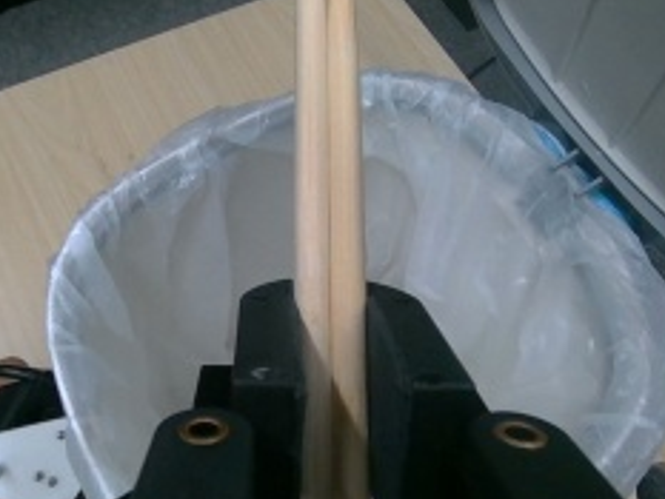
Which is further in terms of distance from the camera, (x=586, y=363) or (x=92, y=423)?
(x=586, y=363)

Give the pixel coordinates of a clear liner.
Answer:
(515, 272)

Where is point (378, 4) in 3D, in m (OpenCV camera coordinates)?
(0.043, -0.242, 0.636)

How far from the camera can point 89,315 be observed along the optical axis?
218 millimetres

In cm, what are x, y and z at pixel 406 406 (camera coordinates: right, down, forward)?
(0.9, 1.9, 7.7)

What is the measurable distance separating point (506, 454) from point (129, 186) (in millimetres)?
198

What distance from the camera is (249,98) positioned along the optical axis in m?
0.56

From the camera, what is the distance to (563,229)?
0.25 m

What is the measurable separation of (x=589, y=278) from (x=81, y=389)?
193 mm

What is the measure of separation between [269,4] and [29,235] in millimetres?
324

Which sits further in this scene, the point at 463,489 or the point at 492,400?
the point at 492,400

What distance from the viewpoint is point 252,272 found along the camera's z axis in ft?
1.08

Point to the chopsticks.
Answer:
(323, 158)

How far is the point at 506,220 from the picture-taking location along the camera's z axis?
0.27 m

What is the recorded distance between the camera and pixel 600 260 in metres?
0.25

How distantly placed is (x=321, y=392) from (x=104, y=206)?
0.16m

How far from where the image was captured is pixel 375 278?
1.112 feet

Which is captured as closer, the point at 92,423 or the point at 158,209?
the point at 92,423

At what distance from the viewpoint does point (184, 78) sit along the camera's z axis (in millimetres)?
565
